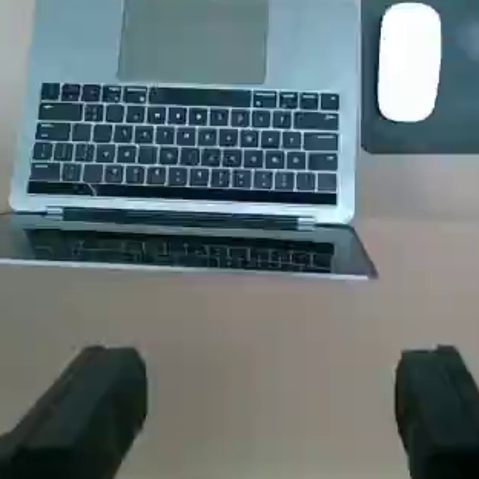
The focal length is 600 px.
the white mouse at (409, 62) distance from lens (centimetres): 56
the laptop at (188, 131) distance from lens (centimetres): 53
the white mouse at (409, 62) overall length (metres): 0.11
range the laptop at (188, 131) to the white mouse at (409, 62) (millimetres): 216
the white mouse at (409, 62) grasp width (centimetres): 6
